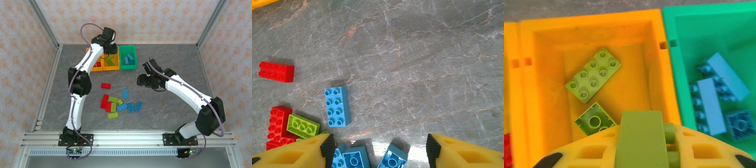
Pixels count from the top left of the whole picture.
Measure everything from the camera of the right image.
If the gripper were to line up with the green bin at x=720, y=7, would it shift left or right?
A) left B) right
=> B
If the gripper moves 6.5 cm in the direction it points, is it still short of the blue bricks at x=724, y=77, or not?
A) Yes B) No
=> A
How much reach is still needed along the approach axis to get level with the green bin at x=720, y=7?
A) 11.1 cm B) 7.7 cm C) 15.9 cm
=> A
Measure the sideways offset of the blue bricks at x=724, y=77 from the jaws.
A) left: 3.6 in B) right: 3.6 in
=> B
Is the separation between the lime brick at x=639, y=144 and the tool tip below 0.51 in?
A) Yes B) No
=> B
